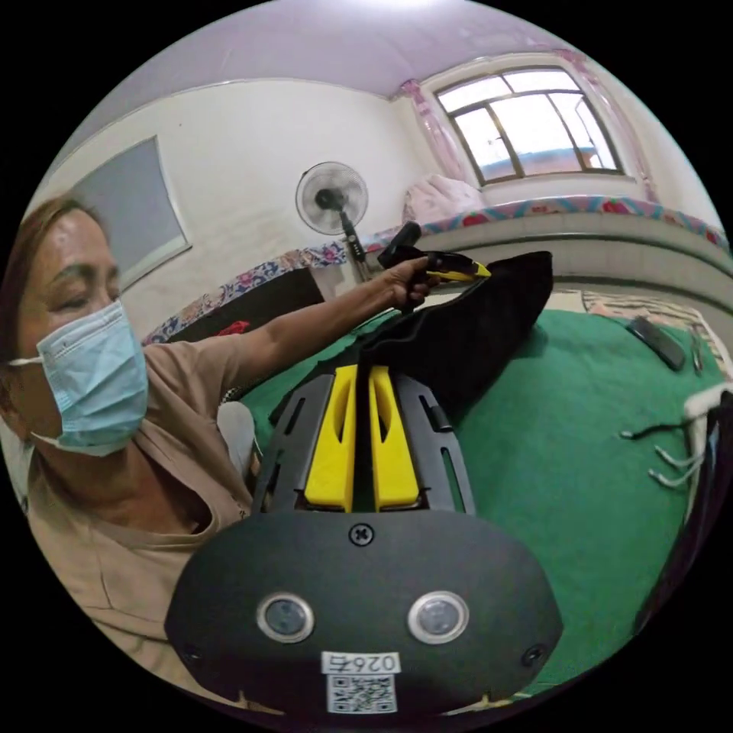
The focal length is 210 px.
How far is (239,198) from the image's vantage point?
4.288 feet

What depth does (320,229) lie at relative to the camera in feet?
4.805

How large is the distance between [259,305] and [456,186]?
2.808 metres

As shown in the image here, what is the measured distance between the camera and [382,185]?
2142mm

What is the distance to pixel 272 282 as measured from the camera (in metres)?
1.556

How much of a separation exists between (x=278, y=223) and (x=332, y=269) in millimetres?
692

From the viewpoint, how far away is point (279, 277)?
157.9cm

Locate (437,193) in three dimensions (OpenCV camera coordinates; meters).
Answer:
(0.863, -2.203, 2.065)

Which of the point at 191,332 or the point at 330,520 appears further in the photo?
the point at 191,332

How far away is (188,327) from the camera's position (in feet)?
4.048

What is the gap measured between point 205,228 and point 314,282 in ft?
3.581

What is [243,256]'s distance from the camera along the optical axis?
1483mm

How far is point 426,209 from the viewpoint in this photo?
2160 millimetres

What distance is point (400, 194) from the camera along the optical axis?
2.323 meters

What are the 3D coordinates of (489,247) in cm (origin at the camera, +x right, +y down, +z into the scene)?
(83.4, -85.6, 121.1)

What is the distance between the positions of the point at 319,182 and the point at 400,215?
63.49 inches

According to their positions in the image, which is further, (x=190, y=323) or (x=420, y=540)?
(x=190, y=323)

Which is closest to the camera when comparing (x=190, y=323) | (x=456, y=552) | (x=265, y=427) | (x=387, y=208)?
(x=456, y=552)

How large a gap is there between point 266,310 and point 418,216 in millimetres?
2137

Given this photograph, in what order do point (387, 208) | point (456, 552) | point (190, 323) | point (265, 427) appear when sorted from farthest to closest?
1. point (387, 208)
2. point (190, 323)
3. point (265, 427)
4. point (456, 552)

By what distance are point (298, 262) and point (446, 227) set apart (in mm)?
1220

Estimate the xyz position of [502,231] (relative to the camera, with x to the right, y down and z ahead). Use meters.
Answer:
(0.875, -0.911, 1.078)
